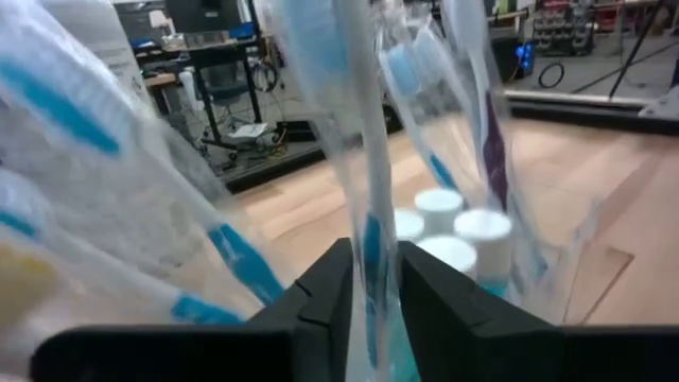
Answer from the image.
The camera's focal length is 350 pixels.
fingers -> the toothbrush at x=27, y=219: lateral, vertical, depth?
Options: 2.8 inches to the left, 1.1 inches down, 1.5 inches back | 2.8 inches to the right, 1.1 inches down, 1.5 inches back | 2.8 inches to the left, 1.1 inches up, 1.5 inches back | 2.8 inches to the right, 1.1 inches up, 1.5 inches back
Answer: 2.8 inches to the left, 1.1 inches up, 1.5 inches back
